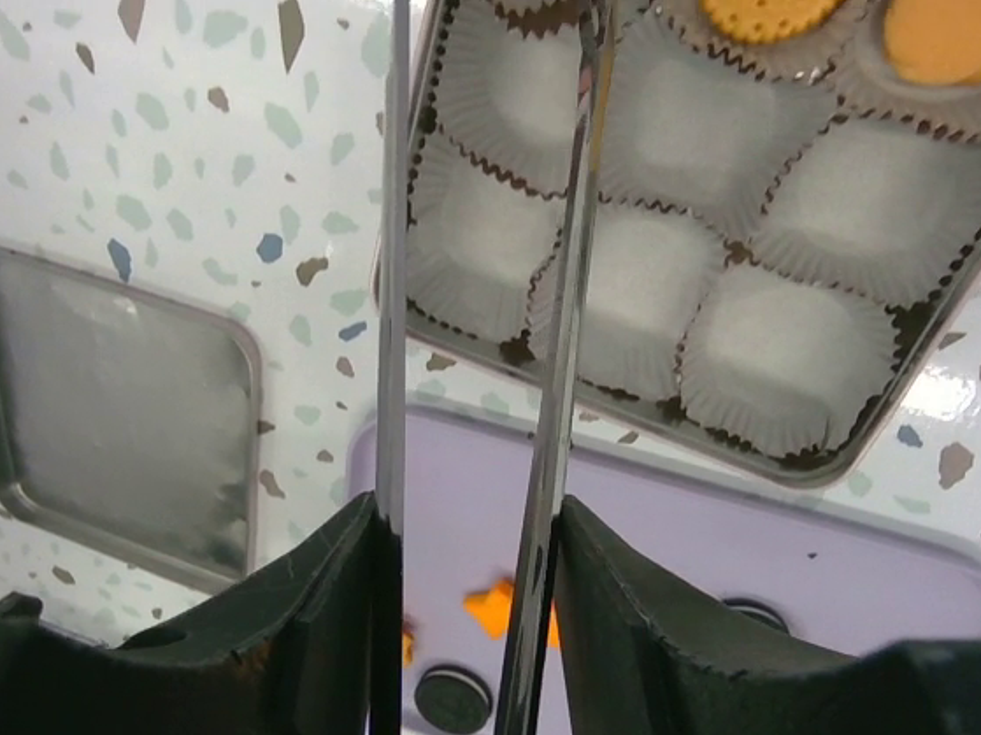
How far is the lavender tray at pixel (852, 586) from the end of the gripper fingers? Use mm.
242 mm
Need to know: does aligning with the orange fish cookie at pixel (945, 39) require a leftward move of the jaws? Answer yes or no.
no
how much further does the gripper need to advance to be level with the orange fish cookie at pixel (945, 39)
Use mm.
136 mm
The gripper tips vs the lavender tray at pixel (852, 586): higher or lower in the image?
higher
